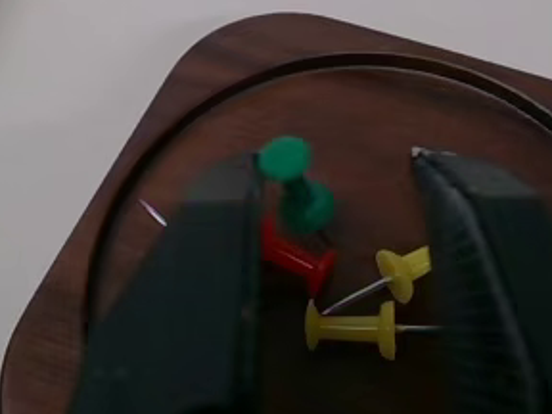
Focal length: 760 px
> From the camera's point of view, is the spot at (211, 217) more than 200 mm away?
No
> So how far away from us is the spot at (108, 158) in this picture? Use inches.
Looks like 5.6 in.
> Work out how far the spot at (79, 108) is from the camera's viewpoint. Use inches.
About 5.8 in.
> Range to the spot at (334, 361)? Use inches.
About 4.4 in from the camera.
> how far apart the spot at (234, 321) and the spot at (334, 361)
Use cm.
roughly 4.9 cm
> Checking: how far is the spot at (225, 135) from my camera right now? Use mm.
That's 132 mm.
